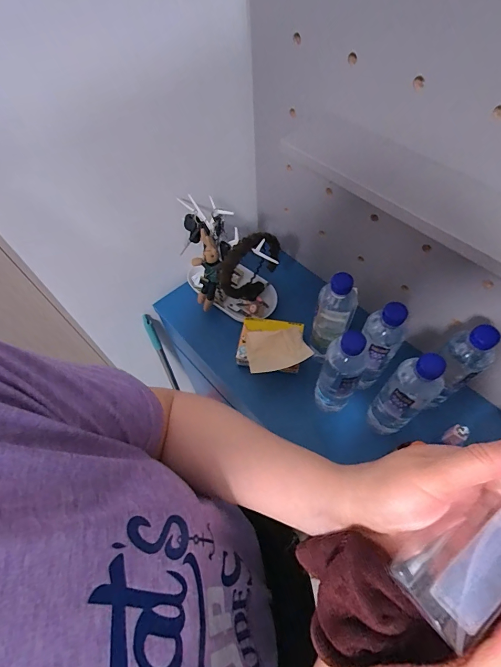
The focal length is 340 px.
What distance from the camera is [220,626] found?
0.248 m

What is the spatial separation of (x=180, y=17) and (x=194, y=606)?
49.3cm

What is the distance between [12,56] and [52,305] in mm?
578

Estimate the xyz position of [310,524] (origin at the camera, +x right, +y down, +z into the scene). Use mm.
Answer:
(45, 142, 253)

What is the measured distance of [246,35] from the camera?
1.667 feet

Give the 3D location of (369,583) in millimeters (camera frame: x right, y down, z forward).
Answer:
(68, 143, 195)

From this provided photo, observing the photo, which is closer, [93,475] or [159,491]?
[93,475]

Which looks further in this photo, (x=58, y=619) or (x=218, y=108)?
(x=218, y=108)

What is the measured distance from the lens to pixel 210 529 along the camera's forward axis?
26.8cm

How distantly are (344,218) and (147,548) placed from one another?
2.007 feet

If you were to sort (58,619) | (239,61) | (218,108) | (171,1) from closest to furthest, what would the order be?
(58,619) < (171,1) < (239,61) < (218,108)

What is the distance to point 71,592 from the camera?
17.5 centimetres

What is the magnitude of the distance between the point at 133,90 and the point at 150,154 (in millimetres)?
187

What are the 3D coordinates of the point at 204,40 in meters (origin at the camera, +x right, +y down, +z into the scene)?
(-0.054, -0.345, 0.402)

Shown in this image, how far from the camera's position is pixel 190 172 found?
692 millimetres

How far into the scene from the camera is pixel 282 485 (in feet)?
0.887

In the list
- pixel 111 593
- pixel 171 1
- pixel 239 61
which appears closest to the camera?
pixel 111 593

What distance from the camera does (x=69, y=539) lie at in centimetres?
18.3

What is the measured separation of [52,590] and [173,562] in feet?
0.247

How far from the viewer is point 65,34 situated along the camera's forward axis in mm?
245

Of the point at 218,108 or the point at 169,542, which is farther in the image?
the point at 218,108

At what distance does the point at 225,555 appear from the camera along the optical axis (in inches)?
11.15

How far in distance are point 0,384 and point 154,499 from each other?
0.125 m
